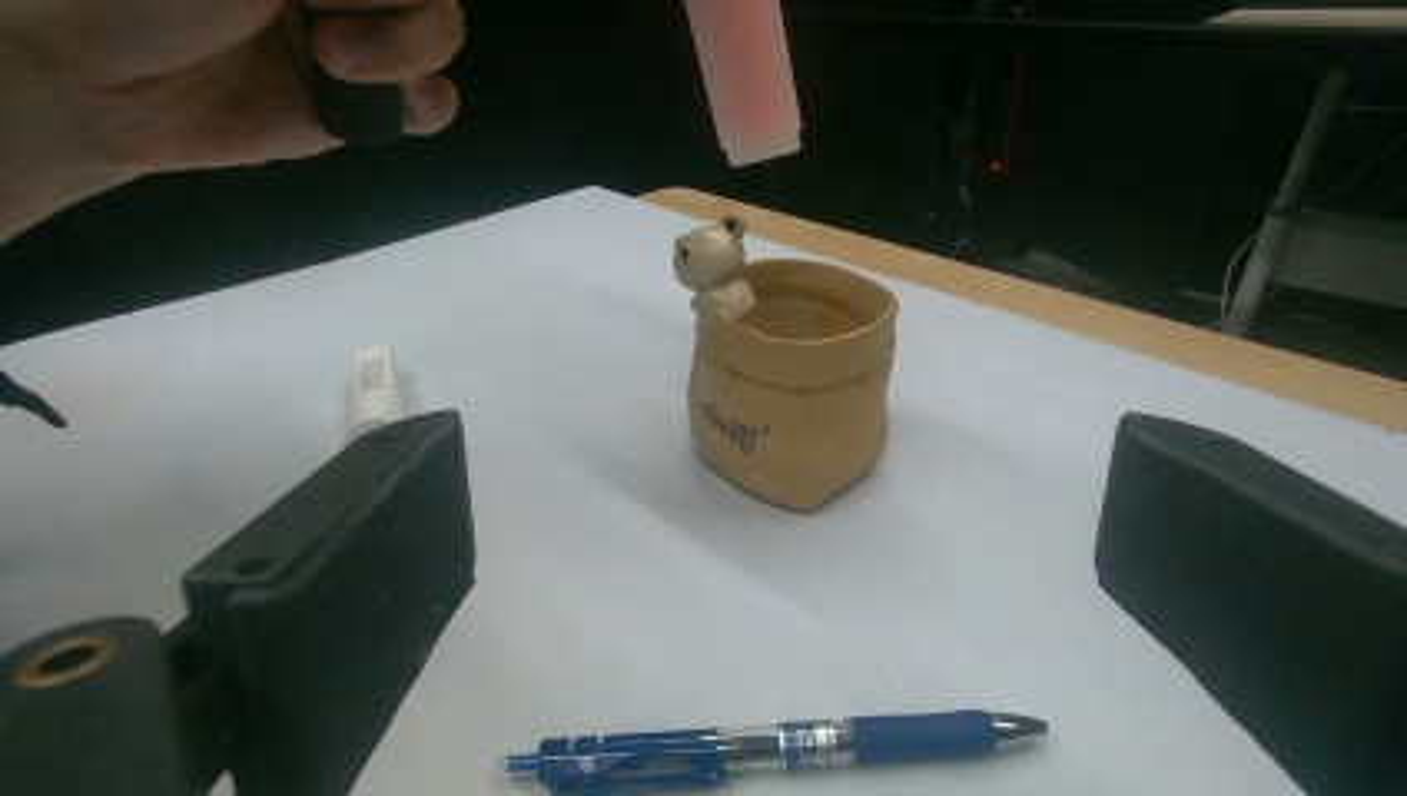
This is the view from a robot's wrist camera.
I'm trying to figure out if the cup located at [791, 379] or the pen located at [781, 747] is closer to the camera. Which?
the pen
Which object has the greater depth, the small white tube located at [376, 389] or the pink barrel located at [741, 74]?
the small white tube
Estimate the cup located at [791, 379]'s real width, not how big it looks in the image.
7.6 centimetres
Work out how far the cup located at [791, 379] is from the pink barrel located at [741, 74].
10.0 centimetres
